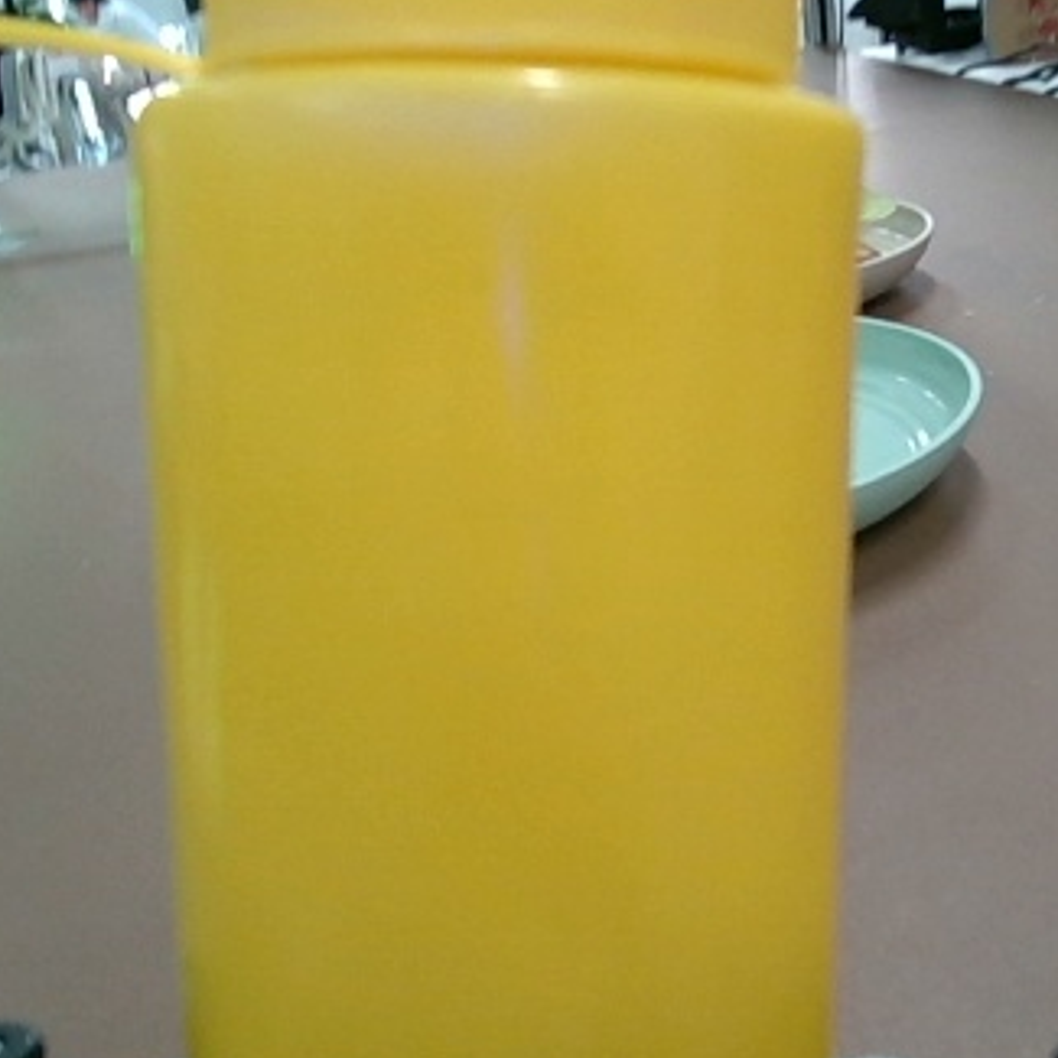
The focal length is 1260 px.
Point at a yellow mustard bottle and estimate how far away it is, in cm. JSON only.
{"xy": [499, 196], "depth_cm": 6.7}
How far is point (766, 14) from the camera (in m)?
0.077
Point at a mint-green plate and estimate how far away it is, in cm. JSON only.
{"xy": [919, 385], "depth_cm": 43.5}
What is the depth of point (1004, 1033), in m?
0.201
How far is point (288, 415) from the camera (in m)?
0.071
